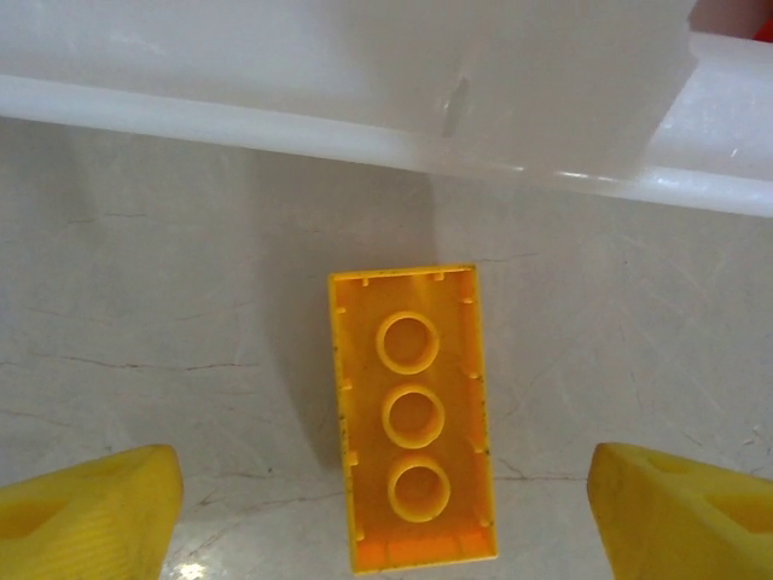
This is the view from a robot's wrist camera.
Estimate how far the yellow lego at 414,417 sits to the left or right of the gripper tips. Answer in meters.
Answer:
Right by 0.007 m.
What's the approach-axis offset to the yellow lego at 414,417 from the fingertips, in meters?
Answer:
0.013 m.
